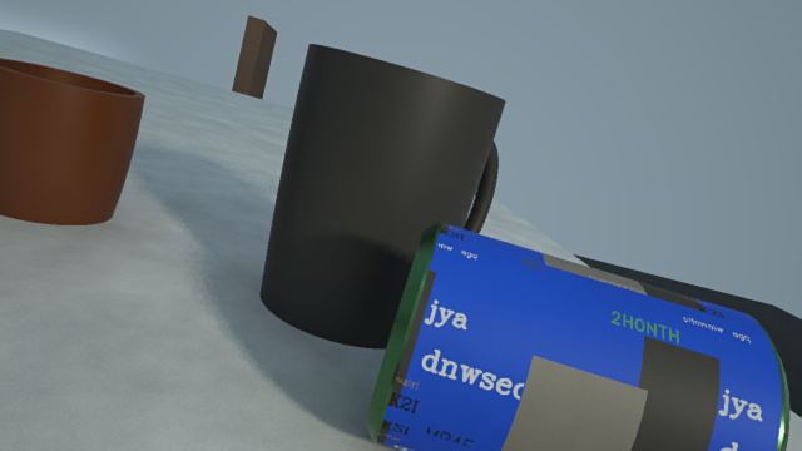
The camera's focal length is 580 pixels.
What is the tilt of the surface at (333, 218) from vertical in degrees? 3
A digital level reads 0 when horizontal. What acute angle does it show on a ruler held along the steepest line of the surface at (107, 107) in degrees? 90
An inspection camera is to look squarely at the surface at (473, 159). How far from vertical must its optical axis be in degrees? 88
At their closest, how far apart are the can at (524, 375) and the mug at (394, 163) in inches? 0.9
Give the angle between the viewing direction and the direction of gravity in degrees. 79
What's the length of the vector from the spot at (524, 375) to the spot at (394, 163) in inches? 4.3
